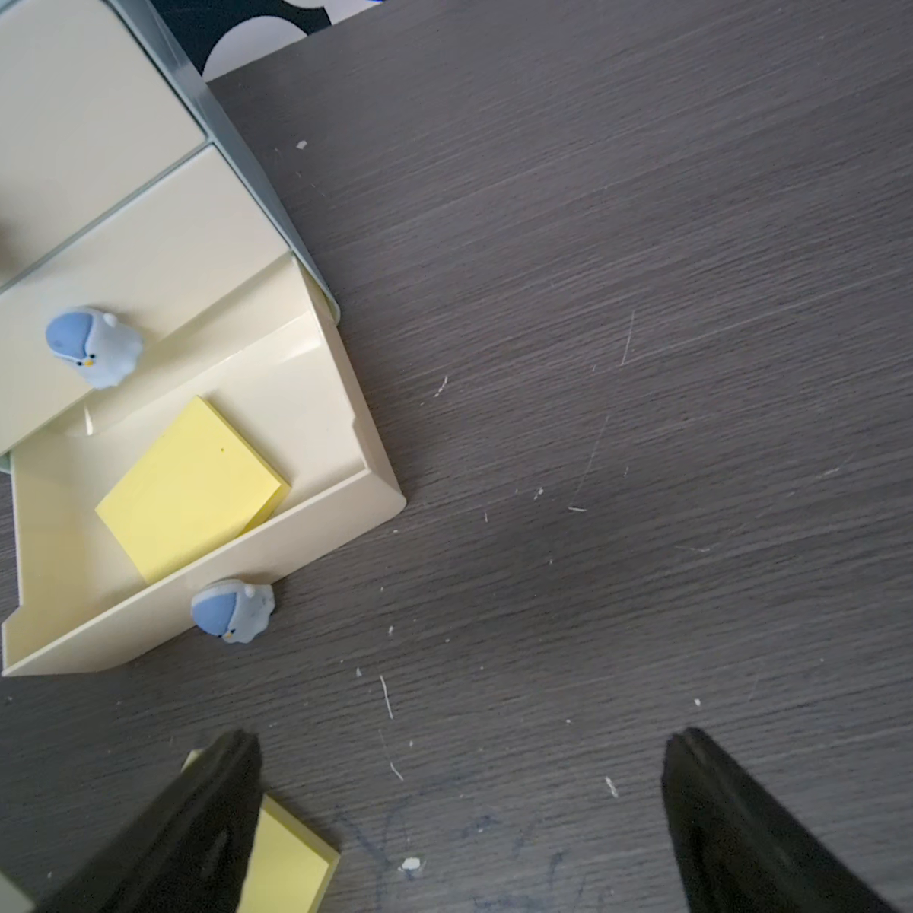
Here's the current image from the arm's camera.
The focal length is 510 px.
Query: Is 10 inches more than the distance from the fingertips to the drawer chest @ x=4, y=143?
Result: Yes
